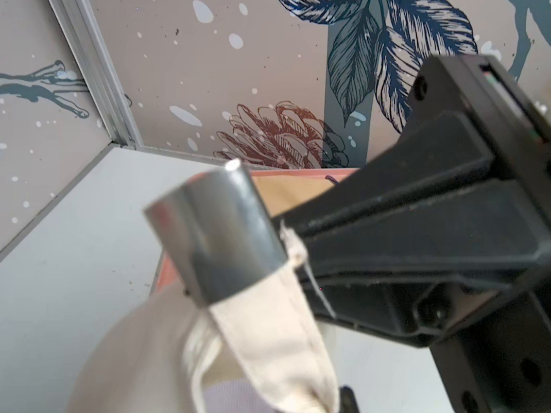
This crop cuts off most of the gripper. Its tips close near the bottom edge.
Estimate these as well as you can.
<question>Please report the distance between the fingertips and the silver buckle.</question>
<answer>56 mm</answer>
